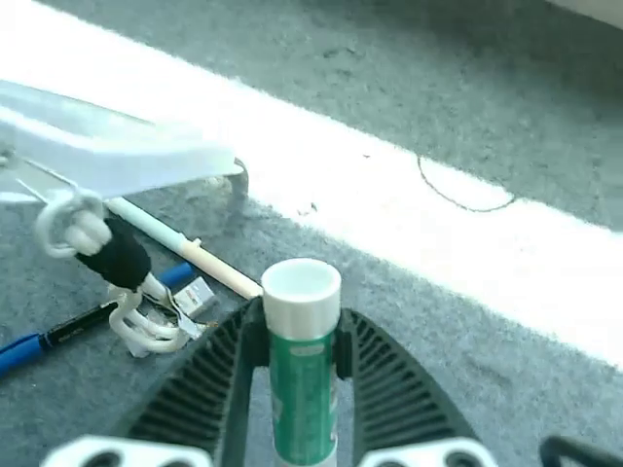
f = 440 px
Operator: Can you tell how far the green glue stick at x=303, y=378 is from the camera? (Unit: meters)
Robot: 0.119 meters.
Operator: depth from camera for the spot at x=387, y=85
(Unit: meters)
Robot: 0.351 meters.
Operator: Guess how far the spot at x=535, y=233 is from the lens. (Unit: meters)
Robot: 0.324 meters.
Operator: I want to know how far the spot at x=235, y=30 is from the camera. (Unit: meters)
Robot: 0.358 meters.
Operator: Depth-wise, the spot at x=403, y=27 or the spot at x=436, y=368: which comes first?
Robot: The spot at x=436, y=368.
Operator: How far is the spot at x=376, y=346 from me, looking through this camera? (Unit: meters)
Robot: 0.108 meters.
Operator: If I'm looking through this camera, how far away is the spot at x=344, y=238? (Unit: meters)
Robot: 0.311 meters.
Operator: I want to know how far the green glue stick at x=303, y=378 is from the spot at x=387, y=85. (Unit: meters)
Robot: 0.287 meters.
